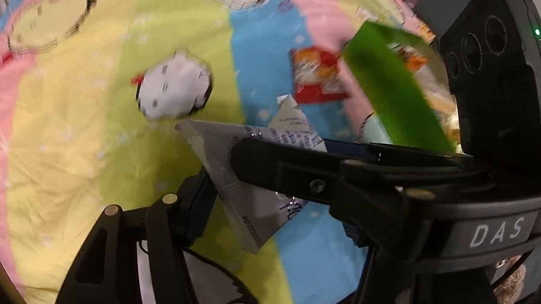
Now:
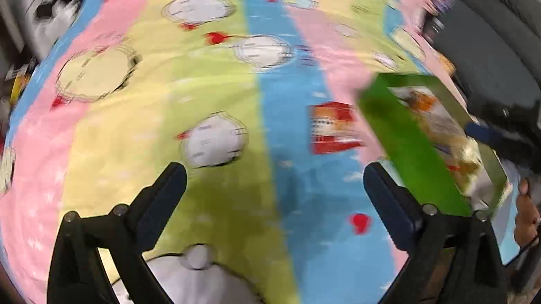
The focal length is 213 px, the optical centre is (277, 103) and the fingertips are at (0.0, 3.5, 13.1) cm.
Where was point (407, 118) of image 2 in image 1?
[402, 71]
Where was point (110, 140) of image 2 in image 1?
[55, 94]
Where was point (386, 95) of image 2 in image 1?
[378, 44]
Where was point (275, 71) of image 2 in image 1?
[249, 12]
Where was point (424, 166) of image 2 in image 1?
[419, 127]
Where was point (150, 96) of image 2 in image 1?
[102, 38]
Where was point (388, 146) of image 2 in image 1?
[375, 102]
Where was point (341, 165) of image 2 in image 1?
[326, 119]
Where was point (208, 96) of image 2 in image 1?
[169, 34]
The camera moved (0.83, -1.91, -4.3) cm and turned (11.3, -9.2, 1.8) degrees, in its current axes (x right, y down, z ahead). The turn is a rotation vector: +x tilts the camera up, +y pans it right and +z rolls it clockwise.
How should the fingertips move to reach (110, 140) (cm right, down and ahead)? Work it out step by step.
Match in image 1: (55, 94)
Lens distortion: too large to triangulate
Depth ≈ 18.3 cm
Right of the camera ≈ -18.8 cm
Down from the camera ≈ 4.2 cm
Offset = (right, down, depth) - fingertips = (-18.8, 4.2, 18.3) - (0.0, 3.5, 13.1) = (-18.8, 0.7, 5.2) cm
Would the fingertips close on that exact spot? no
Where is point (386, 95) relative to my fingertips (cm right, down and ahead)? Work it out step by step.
Match in image 1: (378, 44)
Lens distortion: large, but it has little effect on this depth
Corrected for the turn = (378, 44) rotated by (-11.3, 9.2, -1.8) degrees = (417, 80)
Disparity in x = 417 - 386 = 31 px
Pixels from centre = 417 - 277 = 140 px
Depth = (focal length * move right - pixels from centre * move ahead) / disparity = (213 * 0.83 - 140 * (-4.3)) / 31 = (176.79 - (-602)) / 31 = 778.79 / 31 = 25.1 cm
Right of the camera ≈ 14.2 cm
Down from the camera ≈ -1.1 cm
Offset = (right, down, depth) - fingertips = (14.2, -1.1, 25.1) - (0.0, 3.5, 13.1) = (14.2, -4.6, 12.0) cm
Would the fingertips close on that exact spot? no
